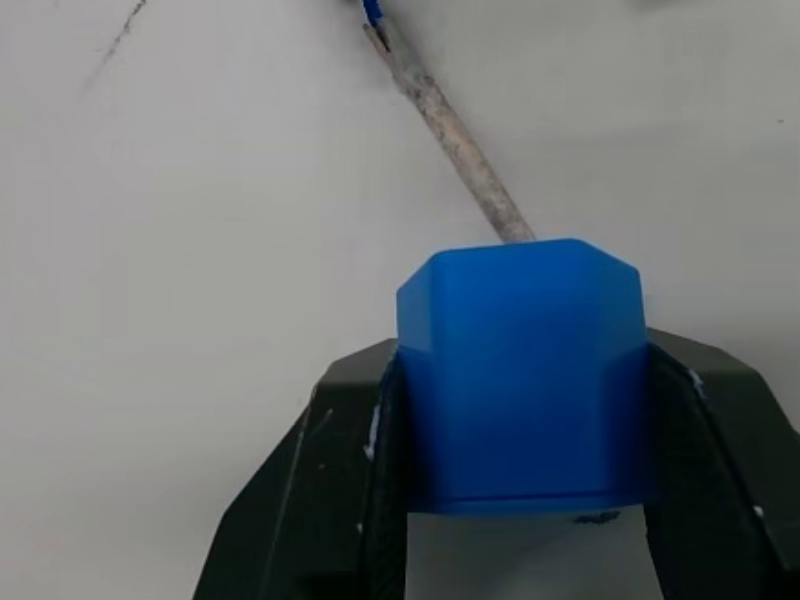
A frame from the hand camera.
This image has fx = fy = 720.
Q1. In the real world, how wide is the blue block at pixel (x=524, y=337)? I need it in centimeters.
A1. 2.8

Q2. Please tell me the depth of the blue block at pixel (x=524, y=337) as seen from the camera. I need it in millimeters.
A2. 78

